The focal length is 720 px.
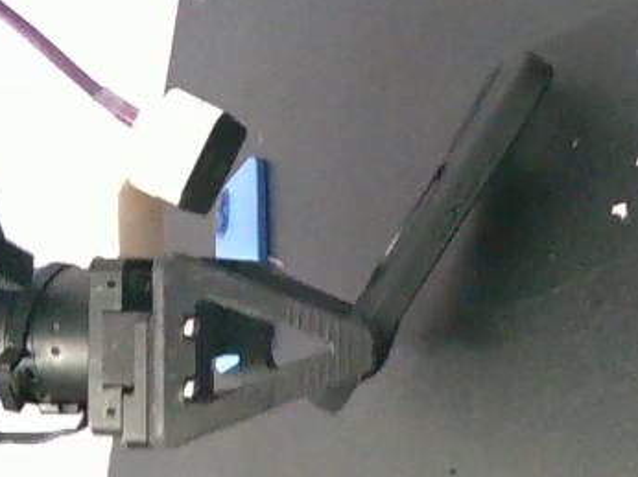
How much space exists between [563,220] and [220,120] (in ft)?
0.448

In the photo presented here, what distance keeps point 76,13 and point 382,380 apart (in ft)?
2.049

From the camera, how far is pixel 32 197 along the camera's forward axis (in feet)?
2.540

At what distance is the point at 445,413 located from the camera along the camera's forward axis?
0.301 meters

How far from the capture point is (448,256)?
1.054 feet

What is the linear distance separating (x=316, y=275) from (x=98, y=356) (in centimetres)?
18.4

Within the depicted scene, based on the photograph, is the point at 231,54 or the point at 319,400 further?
the point at 231,54

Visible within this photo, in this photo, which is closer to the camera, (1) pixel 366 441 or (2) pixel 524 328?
(2) pixel 524 328

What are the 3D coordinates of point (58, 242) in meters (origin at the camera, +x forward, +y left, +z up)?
(0.783, 0.273, -0.006)

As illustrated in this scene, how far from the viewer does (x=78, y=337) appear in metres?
0.282

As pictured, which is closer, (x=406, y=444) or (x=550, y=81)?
(x=550, y=81)

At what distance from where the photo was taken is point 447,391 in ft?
0.997

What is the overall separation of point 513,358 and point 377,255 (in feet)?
0.376

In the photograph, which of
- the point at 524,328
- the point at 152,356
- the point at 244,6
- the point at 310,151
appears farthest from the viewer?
the point at 244,6

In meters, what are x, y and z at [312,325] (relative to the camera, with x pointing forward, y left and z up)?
(0.253, 0.002, -0.031)

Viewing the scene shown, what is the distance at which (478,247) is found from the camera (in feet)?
0.999

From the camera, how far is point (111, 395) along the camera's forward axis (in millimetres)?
255

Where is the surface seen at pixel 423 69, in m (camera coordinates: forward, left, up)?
(0.369, -0.053, 0.085)

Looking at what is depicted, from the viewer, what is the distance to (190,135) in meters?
0.285

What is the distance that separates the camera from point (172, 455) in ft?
1.906

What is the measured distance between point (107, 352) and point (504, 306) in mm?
151

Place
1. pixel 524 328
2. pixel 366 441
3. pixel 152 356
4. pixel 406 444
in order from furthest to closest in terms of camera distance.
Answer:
pixel 366 441 → pixel 406 444 → pixel 524 328 → pixel 152 356
